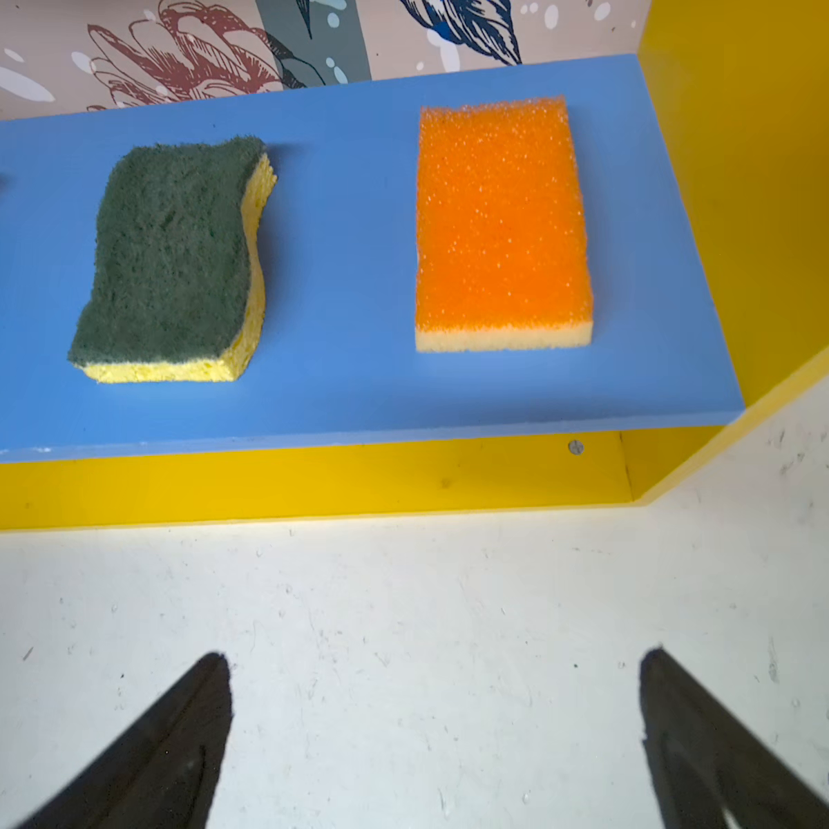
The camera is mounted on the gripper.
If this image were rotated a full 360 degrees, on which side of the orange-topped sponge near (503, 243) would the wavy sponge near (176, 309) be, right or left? left
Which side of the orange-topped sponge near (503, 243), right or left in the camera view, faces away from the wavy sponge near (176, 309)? right
